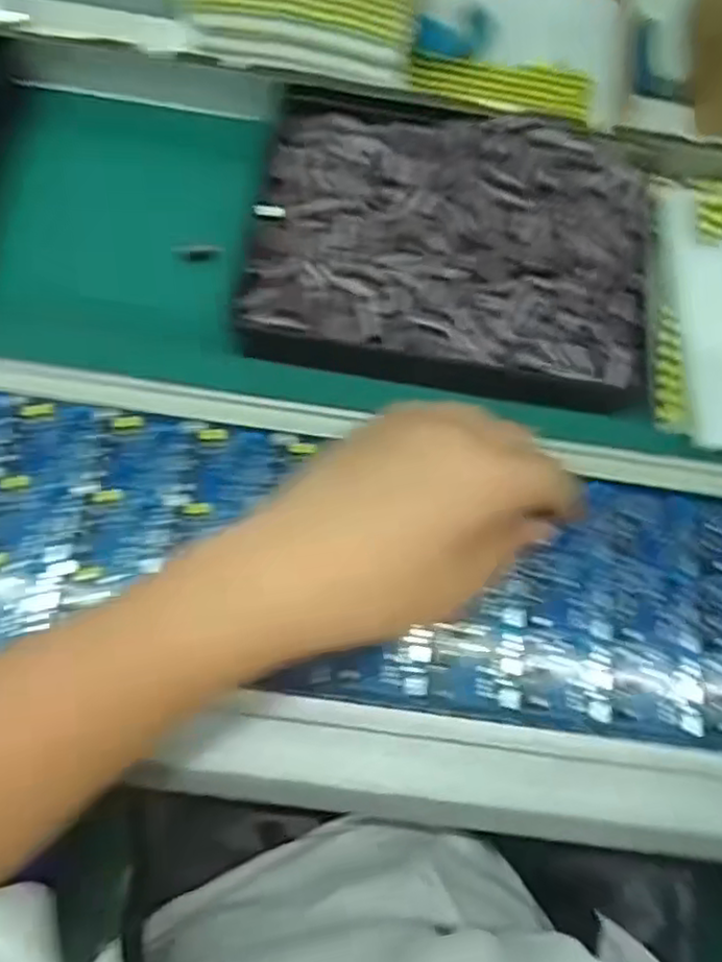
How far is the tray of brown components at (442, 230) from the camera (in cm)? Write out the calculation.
Edges: (249, 225), (644, 280)
True size: about 23.3 cm
Size in the image = sqrt((644 - 249)^2 + (280 - 225)^2) = 399 px
Focal length: about 690 px
Depth = focal length * true size / size in the image = 690 * 23.3 / 399 = 40.3 cm
